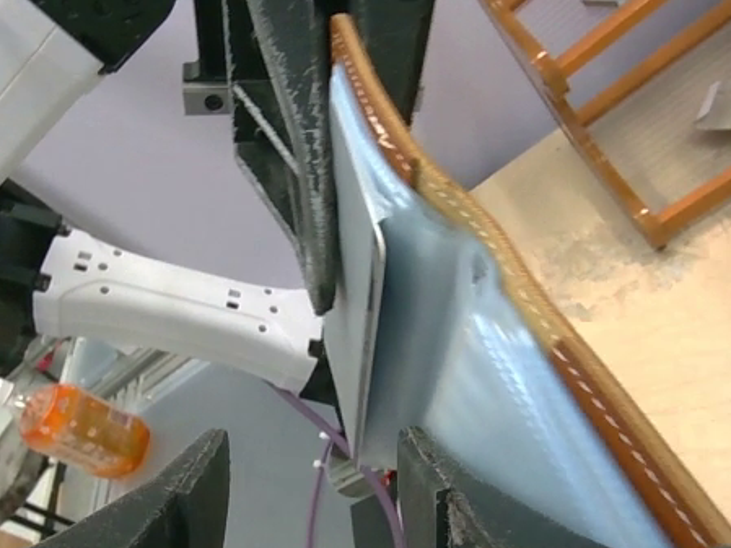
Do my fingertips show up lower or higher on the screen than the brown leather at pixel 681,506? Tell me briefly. In the image, the fingertips appear higher than the brown leather at pixel 681,506.
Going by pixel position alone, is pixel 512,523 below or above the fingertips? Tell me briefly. In the picture, pixel 512,523 is below the fingertips.
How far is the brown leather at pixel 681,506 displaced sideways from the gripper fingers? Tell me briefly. Around 49 millimeters right.
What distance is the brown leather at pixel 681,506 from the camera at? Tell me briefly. 83 millimeters from the camera.
